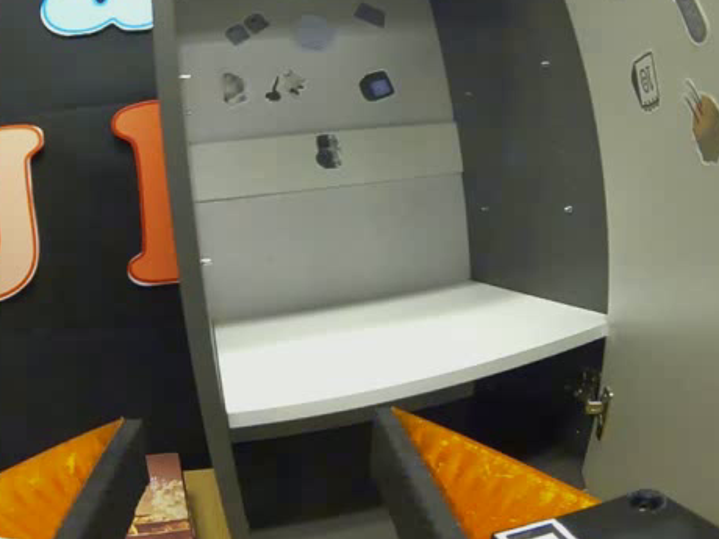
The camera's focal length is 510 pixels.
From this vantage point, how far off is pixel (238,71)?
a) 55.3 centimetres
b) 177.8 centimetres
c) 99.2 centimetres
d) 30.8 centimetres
a
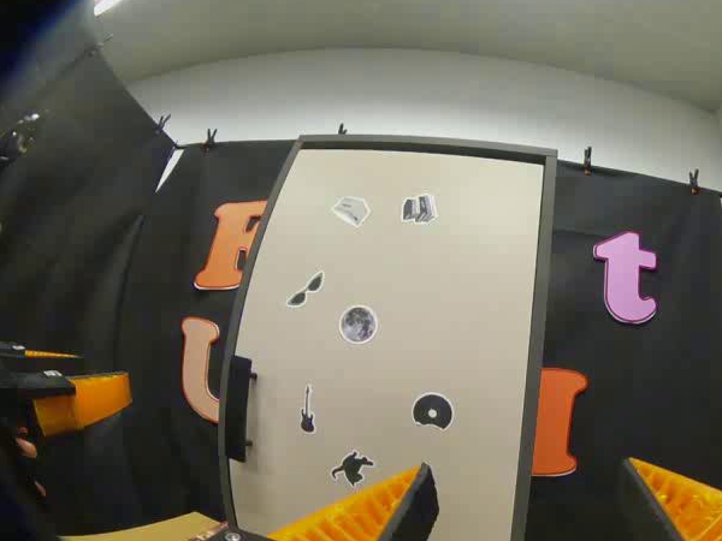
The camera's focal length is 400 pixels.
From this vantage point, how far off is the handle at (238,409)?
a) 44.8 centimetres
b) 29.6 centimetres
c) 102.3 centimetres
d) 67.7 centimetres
a
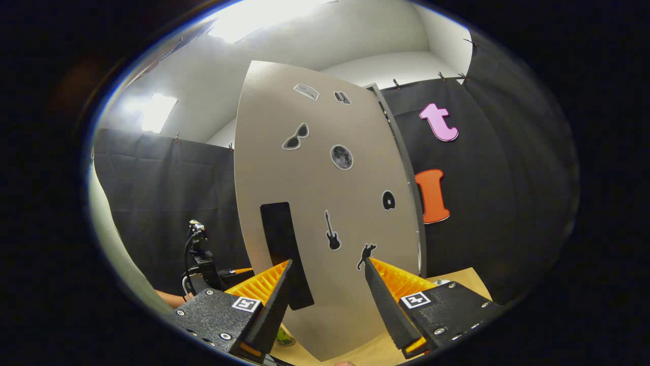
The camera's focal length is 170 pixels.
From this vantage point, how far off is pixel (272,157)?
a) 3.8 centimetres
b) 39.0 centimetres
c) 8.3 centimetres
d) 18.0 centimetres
d
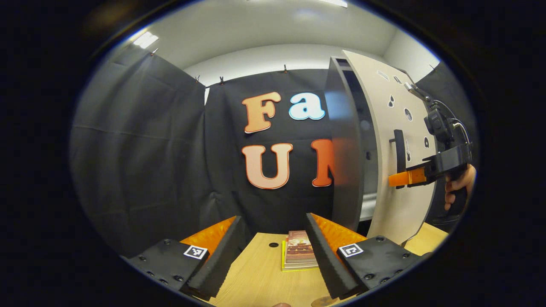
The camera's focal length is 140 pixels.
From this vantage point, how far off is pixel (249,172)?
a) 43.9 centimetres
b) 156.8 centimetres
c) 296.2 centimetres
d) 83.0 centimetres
d
